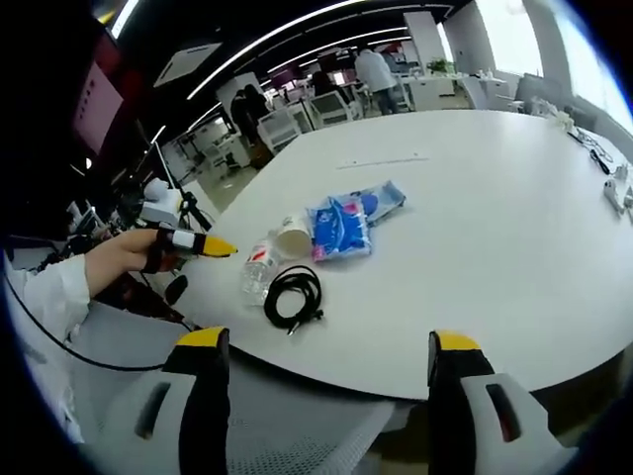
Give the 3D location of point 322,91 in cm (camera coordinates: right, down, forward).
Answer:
(-4.6, -200.2, 227.5)

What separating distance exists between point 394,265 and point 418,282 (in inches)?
2.06

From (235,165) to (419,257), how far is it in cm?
475.0

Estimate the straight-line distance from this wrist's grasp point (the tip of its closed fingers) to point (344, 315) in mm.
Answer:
177

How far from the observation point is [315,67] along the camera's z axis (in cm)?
399.0

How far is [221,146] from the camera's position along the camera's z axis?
3.906m

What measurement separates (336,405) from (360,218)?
32.4 cm

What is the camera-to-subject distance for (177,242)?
0.243 metres

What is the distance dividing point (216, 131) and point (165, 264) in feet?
19.038

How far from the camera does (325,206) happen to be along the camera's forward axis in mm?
480

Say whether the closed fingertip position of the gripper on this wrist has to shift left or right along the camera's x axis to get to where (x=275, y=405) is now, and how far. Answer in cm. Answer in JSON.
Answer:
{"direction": "left", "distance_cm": 8.4}

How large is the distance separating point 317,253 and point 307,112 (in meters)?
3.670

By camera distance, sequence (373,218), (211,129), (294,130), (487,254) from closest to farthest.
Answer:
(487,254) → (373,218) → (294,130) → (211,129)

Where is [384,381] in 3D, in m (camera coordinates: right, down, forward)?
(0.071, 0.172, 0.207)

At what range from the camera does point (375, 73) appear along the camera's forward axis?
1.958 m

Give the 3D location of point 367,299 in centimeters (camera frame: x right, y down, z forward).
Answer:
(6.2, 8.7, 30.0)

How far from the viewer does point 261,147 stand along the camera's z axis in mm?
3355

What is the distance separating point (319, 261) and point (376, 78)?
8.968 ft

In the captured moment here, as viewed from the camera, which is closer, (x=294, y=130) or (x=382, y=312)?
(x=382, y=312)

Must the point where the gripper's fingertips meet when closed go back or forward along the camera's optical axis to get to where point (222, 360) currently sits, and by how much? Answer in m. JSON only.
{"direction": "back", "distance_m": 0.052}

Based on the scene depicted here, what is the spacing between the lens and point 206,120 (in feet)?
14.137

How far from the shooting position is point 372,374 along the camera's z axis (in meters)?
0.219

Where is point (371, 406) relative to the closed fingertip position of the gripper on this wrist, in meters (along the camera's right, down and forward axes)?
(0.043, 0.144, 0.062)

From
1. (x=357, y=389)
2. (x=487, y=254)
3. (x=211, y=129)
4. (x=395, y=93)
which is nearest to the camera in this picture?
(x=357, y=389)

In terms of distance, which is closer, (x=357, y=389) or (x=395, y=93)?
(x=357, y=389)

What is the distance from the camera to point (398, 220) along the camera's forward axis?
1.284ft

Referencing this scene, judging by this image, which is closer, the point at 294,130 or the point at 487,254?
the point at 487,254
